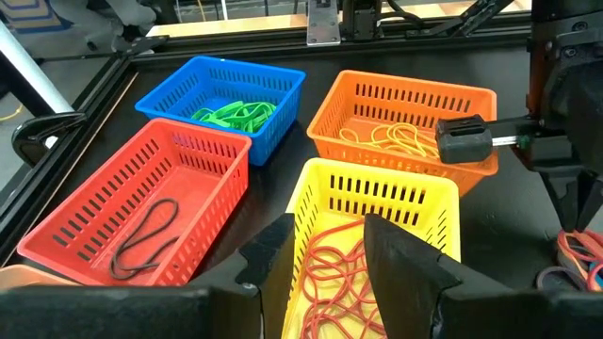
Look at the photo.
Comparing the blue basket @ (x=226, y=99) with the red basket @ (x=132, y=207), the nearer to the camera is the red basket.
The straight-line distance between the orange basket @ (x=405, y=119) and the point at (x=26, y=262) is 39 cm.
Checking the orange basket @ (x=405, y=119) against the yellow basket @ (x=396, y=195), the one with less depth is the yellow basket.
